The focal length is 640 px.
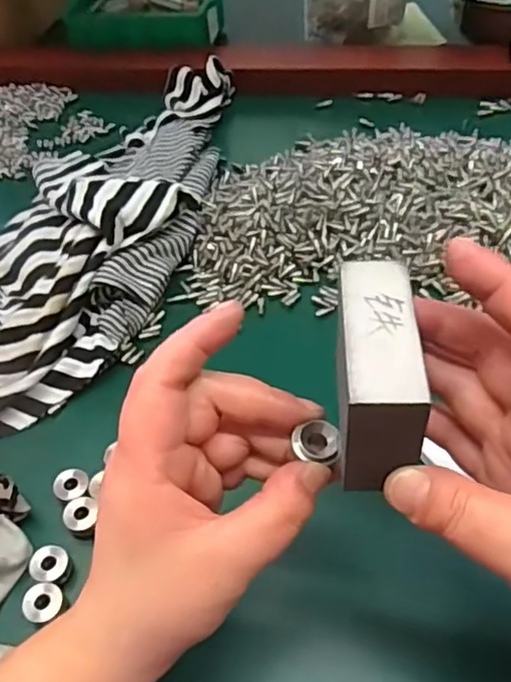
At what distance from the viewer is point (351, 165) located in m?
0.50

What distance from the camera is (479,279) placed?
22.8cm

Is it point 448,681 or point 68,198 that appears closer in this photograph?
point 448,681

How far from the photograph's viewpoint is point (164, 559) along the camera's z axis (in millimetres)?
223

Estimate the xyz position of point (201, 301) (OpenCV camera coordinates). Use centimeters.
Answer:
(-3.8, -2.4, 44.4)

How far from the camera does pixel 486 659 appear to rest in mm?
330

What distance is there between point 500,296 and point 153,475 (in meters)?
0.14

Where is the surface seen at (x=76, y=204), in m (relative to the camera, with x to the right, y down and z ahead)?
(-0.123, -0.090, 0.446)

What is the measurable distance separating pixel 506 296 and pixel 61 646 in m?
0.20

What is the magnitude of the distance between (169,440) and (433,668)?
218 millimetres

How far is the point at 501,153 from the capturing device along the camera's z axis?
1.638 feet

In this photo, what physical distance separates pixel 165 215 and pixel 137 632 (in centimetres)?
29.7

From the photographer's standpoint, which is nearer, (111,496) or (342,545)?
(111,496)

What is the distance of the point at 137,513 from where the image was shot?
0.741 ft

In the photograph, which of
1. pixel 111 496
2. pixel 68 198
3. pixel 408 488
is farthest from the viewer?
pixel 68 198

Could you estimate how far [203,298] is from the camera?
44.6cm

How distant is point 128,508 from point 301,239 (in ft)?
0.92

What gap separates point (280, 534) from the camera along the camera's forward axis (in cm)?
22.8

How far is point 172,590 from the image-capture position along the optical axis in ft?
0.73

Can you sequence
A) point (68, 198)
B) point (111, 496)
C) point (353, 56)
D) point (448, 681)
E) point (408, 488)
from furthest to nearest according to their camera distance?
point (353, 56) → point (68, 198) → point (448, 681) → point (111, 496) → point (408, 488)

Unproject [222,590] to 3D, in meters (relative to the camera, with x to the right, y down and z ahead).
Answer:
(-0.012, 0.091, 0.225)

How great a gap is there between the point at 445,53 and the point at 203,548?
22.73 inches
